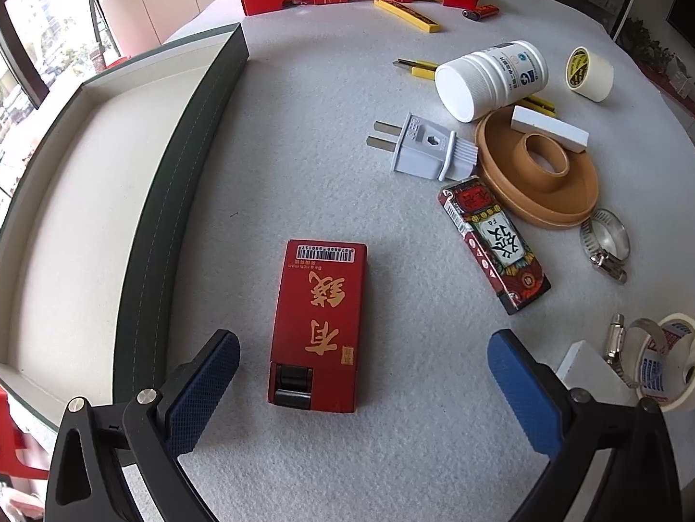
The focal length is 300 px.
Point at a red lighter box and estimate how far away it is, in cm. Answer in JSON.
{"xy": [312, 372], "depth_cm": 10.1}
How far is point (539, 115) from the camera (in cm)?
13.7
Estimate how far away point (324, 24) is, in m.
0.230
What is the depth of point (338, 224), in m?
0.137
